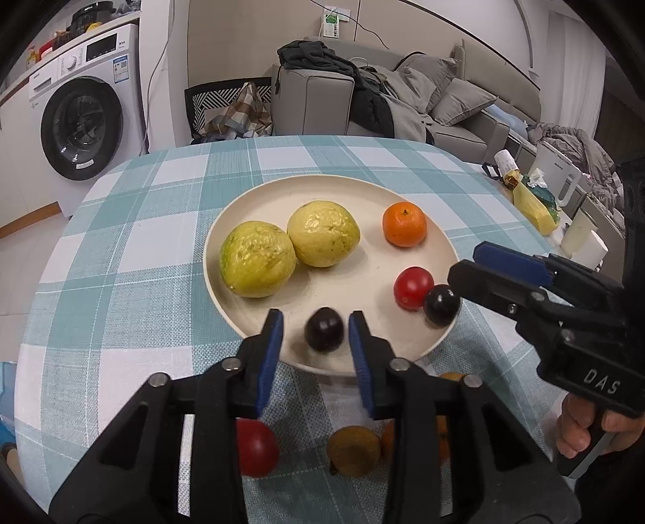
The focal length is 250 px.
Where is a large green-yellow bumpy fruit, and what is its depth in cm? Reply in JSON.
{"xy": [256, 253], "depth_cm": 13.4}
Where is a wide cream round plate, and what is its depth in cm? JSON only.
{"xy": [359, 282], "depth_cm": 18.3}
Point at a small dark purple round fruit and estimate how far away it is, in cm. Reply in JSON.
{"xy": [323, 330], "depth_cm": 12.0}
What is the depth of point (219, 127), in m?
1.174
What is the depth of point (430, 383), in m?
0.065
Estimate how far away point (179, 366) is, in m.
0.125
